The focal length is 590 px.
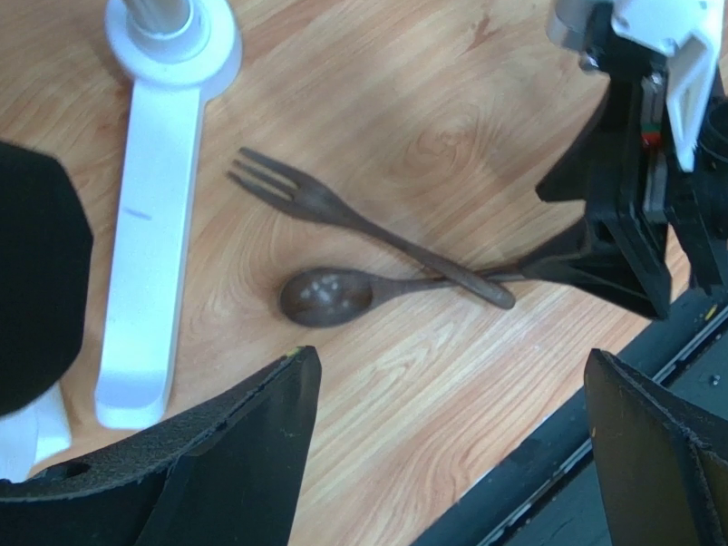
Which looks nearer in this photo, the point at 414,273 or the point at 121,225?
the point at 121,225

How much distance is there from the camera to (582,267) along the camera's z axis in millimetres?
267

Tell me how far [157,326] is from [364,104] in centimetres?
15.6

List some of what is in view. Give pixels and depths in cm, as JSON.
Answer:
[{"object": "wooden fork", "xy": [328, 212], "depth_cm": 31.8}]

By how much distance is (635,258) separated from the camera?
8.46 inches

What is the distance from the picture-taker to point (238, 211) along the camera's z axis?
320mm

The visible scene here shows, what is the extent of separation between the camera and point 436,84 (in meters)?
0.333

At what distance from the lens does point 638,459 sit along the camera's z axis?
0.098 metres

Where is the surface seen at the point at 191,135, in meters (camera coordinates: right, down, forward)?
(-0.081, -0.066, 0.298)

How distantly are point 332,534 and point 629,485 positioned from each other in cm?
25.2

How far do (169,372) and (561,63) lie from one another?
0.909ft

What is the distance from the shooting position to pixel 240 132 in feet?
1.050

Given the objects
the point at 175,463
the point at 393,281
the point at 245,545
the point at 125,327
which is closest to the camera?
the point at 175,463

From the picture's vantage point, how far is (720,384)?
0.350 metres

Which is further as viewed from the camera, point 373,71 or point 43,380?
point 373,71

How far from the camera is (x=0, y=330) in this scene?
14.0 centimetres

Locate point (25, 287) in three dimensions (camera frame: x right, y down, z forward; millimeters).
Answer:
(-75, 4, 145)
